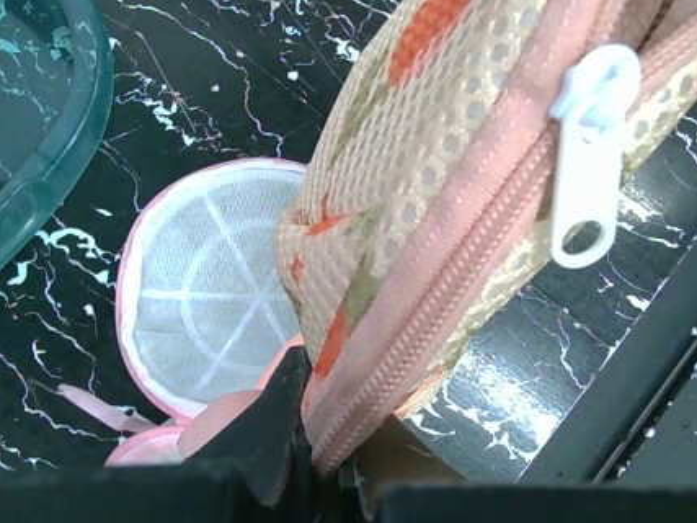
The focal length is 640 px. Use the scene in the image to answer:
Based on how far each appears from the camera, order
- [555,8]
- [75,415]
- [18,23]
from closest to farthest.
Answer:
[555,8], [75,415], [18,23]

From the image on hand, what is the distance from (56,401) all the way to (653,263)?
0.364 m

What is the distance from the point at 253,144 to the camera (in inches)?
15.40

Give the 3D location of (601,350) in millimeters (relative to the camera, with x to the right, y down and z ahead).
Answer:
(149, 53, 375)

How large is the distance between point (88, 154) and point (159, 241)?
0.063 m

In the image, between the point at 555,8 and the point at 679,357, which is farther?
the point at 679,357

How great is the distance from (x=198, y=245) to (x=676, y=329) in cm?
28.8

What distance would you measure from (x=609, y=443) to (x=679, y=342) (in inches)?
2.93

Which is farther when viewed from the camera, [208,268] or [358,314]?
[208,268]

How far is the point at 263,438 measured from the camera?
0.089 metres

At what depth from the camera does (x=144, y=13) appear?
0.404 meters

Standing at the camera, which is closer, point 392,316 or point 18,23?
point 392,316

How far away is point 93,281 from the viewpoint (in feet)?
1.235

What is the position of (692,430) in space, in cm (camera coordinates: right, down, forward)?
(20.1, 9.8, 36.8)

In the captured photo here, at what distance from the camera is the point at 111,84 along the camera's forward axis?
1.041 ft

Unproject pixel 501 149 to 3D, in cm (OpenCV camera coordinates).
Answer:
(1.7, -1.2, 7.0)

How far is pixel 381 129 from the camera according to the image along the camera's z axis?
9.9 centimetres

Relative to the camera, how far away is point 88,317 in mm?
373

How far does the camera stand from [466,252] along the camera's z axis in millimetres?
73

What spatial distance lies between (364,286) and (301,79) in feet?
1.117

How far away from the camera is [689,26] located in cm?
7.1

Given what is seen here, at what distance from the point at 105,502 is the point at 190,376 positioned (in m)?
0.324

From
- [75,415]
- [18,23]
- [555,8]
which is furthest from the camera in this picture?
[18,23]
